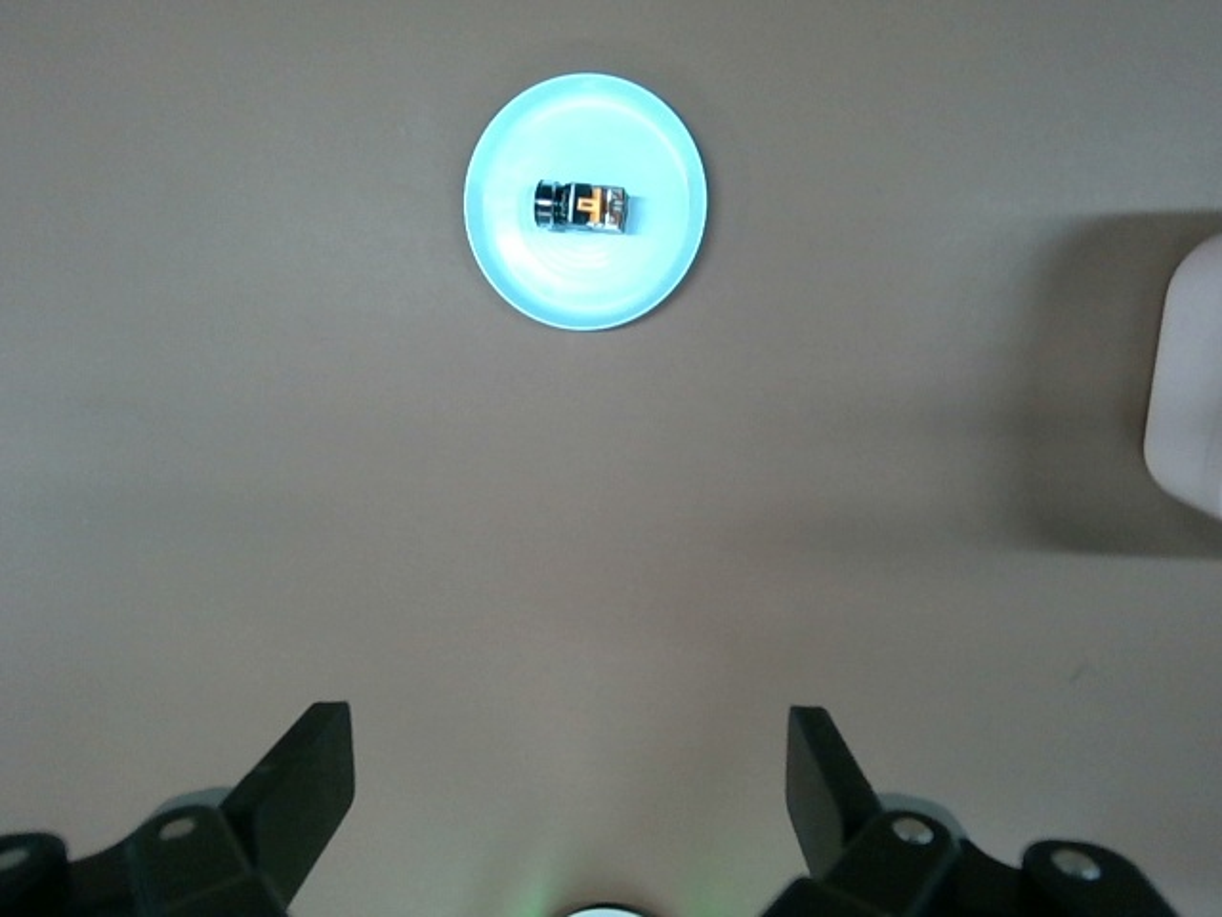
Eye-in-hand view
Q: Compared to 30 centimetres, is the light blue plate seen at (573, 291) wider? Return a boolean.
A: false
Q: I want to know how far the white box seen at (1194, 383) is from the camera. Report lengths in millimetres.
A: around 483 millimetres
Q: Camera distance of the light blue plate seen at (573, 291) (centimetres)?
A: around 58.3 centimetres
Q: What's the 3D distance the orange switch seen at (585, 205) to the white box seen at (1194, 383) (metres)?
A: around 0.429 metres
